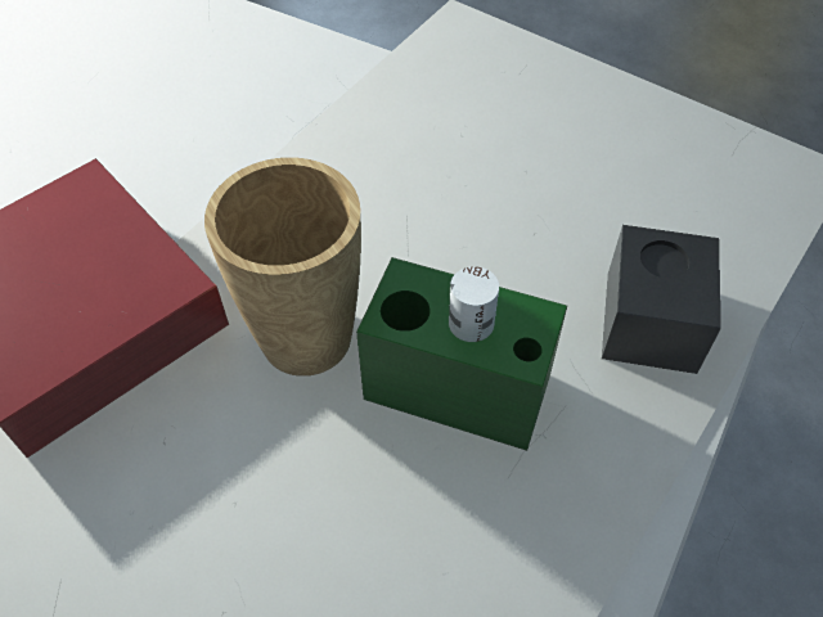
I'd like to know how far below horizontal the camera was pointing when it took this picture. About 55 deg
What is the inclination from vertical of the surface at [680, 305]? About 90 deg
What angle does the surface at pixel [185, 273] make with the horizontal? About 0 deg
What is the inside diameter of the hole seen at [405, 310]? About 2.4 centimetres
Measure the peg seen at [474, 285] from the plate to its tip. About 3.0 centimetres
